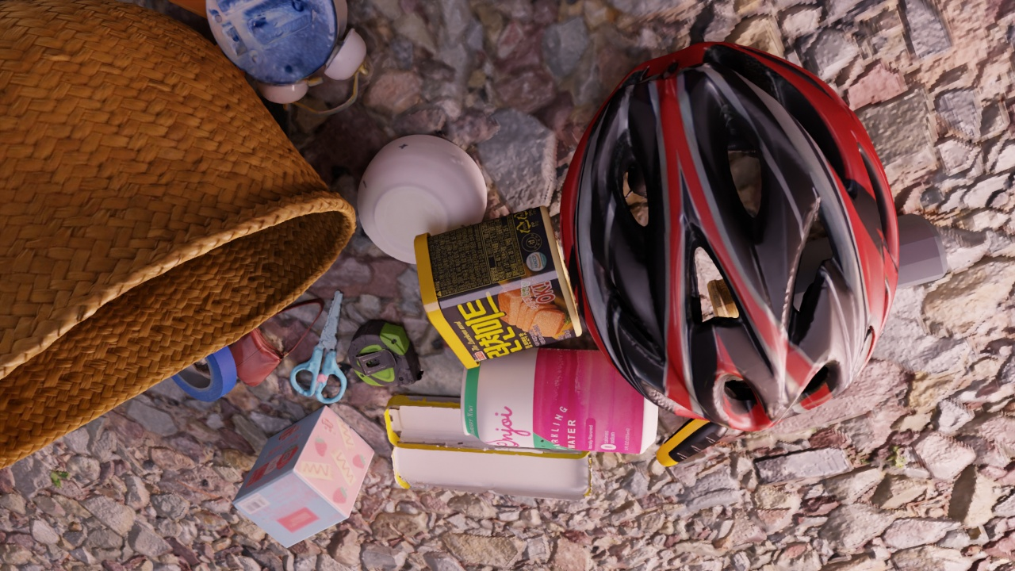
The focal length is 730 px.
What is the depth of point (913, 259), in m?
0.536
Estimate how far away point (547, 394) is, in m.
0.602
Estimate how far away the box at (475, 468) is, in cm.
73.9
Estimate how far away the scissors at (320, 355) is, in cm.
70.2
